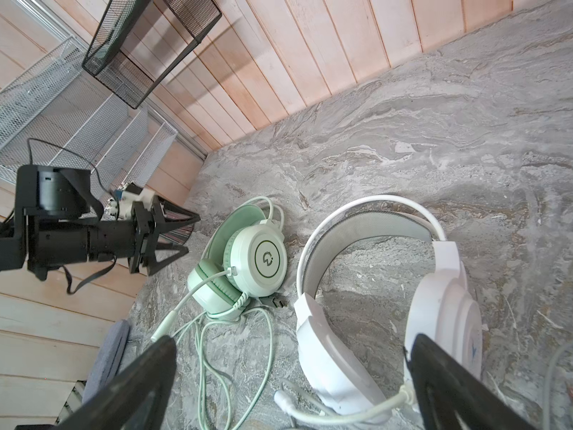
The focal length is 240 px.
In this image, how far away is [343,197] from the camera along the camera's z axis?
1.294ft

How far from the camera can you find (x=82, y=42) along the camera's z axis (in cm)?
63.0

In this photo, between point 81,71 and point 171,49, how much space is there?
0.737 feet

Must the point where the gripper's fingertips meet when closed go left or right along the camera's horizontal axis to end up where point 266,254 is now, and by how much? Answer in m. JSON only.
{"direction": "left", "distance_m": 0.031}

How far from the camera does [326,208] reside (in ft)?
1.332

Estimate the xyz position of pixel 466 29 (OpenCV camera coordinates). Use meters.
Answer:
(0.338, -0.324, 0.436)

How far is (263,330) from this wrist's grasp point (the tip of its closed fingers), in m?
0.295

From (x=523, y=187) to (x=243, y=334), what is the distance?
0.401 metres

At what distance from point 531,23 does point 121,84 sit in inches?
33.32

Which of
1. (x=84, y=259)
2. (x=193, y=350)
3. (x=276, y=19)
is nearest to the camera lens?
(x=84, y=259)

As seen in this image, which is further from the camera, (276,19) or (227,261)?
(276,19)

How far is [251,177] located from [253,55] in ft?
0.938

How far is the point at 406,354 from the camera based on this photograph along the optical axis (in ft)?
0.539

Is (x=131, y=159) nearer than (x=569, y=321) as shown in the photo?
No

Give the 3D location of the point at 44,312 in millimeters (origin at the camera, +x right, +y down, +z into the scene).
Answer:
(-596, 226, 611)

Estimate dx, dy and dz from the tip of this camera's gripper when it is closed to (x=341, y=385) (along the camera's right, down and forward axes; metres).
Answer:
(0.042, 0.074, 0.092)

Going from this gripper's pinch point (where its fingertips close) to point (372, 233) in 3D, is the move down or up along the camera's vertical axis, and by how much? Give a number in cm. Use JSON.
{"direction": "up", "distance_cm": 2.6}

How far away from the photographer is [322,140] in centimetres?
50.7

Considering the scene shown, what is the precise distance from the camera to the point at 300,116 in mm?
617

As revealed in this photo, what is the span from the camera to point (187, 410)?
0.379 meters

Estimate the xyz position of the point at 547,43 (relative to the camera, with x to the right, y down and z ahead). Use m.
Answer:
(0.348, -0.213, 0.309)

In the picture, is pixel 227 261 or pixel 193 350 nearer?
pixel 227 261

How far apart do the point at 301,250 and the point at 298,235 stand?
1.20 inches

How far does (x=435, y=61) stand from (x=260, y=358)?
1.791 feet

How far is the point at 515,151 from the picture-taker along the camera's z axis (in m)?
0.271

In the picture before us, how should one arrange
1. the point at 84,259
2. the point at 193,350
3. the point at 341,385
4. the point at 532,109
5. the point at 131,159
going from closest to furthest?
1. the point at 341,385
2. the point at 532,109
3. the point at 84,259
4. the point at 193,350
5. the point at 131,159

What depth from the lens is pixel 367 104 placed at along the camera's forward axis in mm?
475
